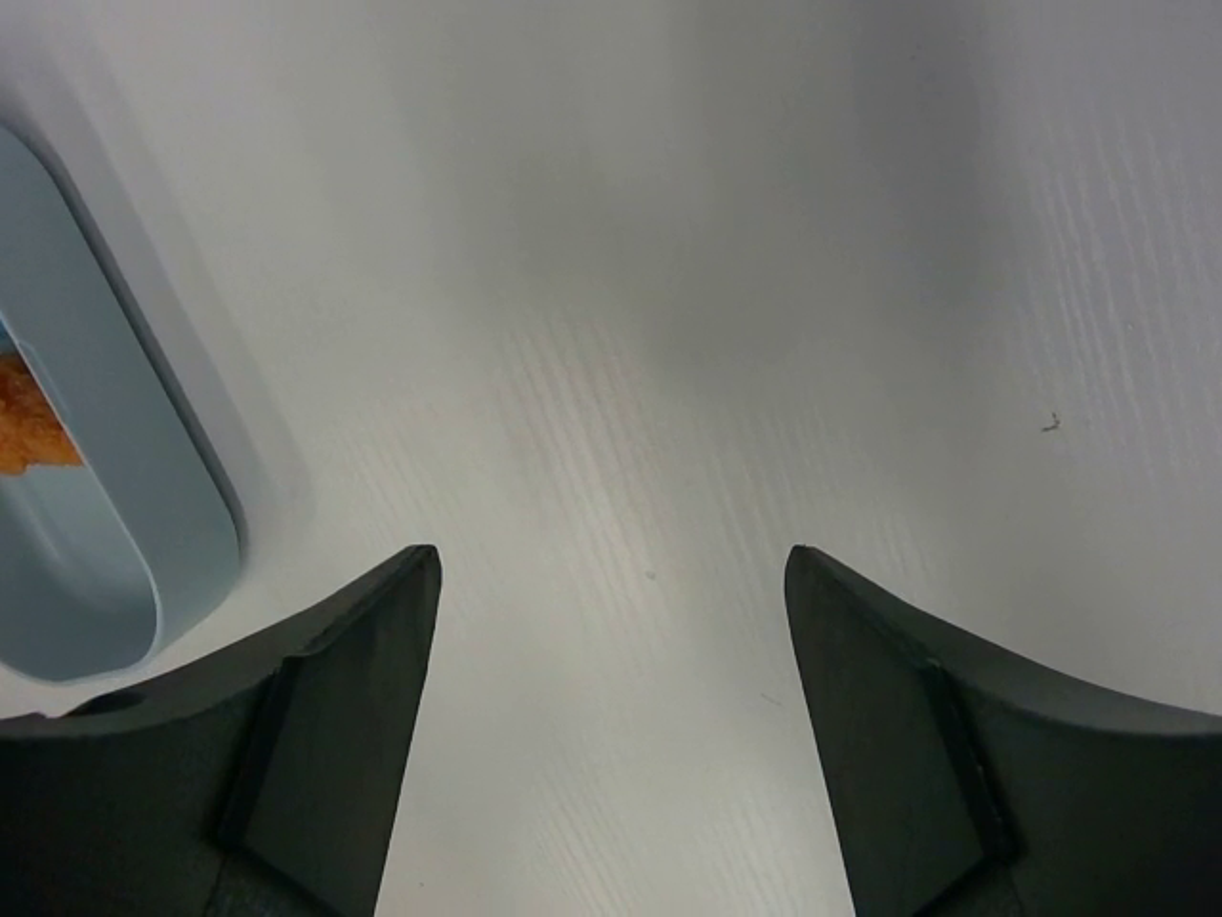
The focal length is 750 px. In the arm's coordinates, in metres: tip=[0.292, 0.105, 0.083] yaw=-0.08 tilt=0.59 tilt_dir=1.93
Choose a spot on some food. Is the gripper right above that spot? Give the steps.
Food: at (31, 434)
Spot straight below the gripper: (681, 454)
Offset right in the image ~ -0.203 m
Offset up in the image ~ 0.001 m
Image right, in the arm's axes = (cos(yaw), sin(yaw)) = (cos(-0.08), sin(-0.08)) = (0.997, -0.080)
Image up, in the arm's axes = (-sin(yaw), cos(yaw)) = (0.080, 0.997)
Move = offset right * image right + offset up * image up = -0.203 * (0.997, -0.080) + 0.001 * (0.080, 0.997) = (-0.202, 0.017) m
Goal = tip + move = (0.292, 0.105) + (-0.202, 0.017) = (0.090, 0.122) m
Length of the move = sqrt((-0.202)**2 + 0.017**2) = 0.203 m
Lined up (within 0.02 m)? 0.203 >= 0.02, so no
